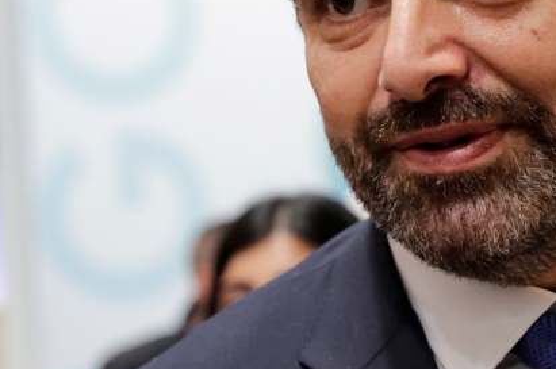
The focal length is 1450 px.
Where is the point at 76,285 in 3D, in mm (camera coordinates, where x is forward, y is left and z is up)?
(2585, 349, -177)

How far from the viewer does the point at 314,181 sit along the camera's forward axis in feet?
8.09

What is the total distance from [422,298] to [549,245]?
0.17 meters

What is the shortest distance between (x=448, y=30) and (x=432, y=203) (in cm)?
16

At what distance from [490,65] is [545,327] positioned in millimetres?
293

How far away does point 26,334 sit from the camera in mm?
2642

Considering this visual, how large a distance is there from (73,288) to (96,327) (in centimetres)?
8

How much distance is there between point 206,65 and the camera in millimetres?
2478

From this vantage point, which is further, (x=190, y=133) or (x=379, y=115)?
(x=190, y=133)

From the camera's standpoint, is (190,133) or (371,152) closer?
(371,152)

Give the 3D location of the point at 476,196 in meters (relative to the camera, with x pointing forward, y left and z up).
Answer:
(1.33, -0.18, -0.01)

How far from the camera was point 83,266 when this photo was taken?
8.45 ft

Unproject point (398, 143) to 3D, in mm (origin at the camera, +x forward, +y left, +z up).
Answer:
(1328, -110, 37)

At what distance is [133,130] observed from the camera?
2.56m

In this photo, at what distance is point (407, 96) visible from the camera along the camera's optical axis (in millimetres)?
1283

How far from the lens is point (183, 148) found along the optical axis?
2.56m

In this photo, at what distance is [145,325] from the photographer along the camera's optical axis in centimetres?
261

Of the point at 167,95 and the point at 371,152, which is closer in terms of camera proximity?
the point at 371,152

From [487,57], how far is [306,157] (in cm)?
120

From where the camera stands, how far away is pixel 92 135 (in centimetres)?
255

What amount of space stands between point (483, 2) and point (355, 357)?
380mm
